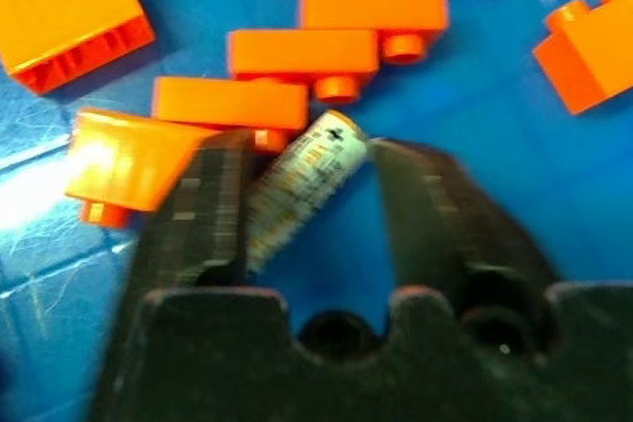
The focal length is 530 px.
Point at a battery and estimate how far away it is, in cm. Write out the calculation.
Location: (301, 181)
Endpoints: (269, 167), (316, 211)
Size in pixels = √((316 − 269)² + (211 − 167)²) = 64 px
Real size ≈ 1.3 cm
Distance from the camera = focal length × real size / size in pixels = 530 × 1.3 / 64 = 10.8 cm
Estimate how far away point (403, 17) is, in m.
0.11
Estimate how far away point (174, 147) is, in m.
0.10
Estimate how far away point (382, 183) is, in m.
0.11
